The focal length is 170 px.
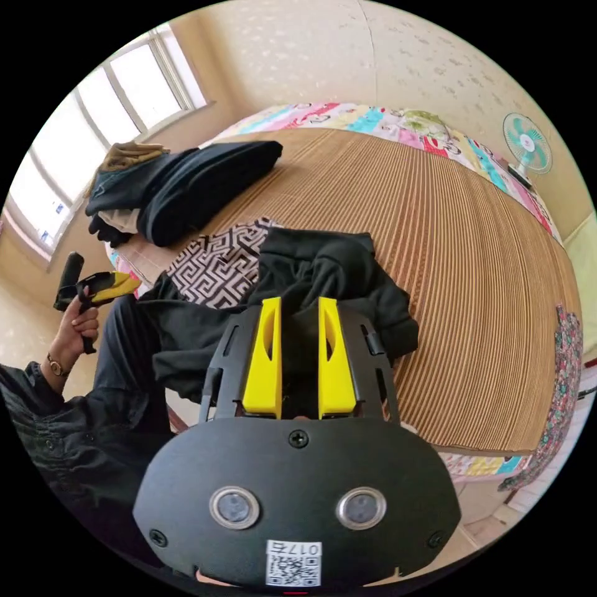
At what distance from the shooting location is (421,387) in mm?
175

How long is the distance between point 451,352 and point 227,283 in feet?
1.105

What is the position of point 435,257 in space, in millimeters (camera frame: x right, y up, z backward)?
(227, 80, -234)

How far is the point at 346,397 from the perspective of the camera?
0.204ft

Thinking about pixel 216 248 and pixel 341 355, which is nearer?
pixel 341 355

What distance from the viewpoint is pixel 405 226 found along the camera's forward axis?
10.46 inches

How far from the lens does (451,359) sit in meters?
0.178

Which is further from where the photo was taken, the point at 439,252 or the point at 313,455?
the point at 439,252

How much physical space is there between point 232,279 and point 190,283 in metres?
0.083

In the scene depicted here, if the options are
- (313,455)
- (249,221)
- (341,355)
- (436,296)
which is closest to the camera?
(313,455)

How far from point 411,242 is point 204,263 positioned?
358 mm

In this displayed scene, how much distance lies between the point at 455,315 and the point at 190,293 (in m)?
0.410

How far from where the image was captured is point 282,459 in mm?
38

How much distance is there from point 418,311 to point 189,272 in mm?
370

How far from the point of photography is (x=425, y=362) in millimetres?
185

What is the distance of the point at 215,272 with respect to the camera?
26.0cm

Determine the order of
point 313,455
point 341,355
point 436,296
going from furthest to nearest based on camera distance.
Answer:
point 436,296
point 341,355
point 313,455

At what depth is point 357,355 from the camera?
7.8cm

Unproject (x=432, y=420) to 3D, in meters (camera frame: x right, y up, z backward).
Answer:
(0.171, -0.147, -0.156)

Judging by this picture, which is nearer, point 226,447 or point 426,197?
point 226,447

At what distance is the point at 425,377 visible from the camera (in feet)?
0.584

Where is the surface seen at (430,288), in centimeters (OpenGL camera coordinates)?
(19.4, 2.5, -21.8)

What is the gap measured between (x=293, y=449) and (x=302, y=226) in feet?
1.026
